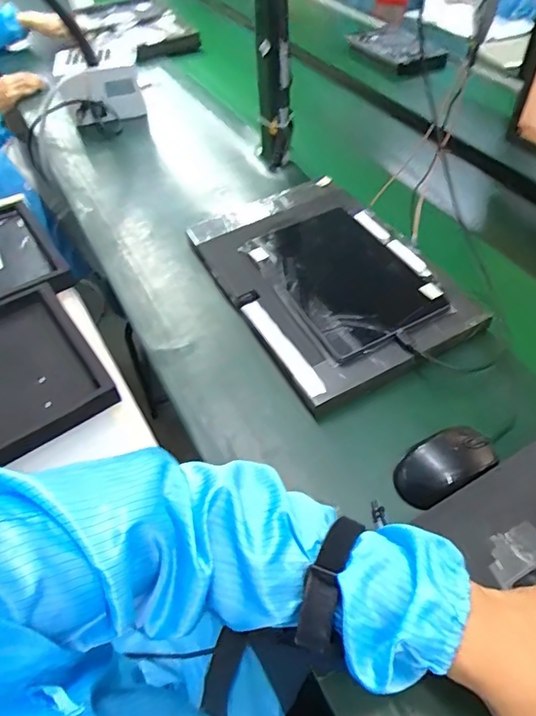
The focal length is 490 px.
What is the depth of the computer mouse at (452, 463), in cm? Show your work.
Opposite edges: (397, 493), (485, 436)
True span ~ 10.7 cm
Span in pixels = sqrt((485 - 397)**2 + (493 - 436)**2) = 105 px
Depth = focal length * true span / span in pixels = 490 * 10.7 / 105 = 49.9 cm
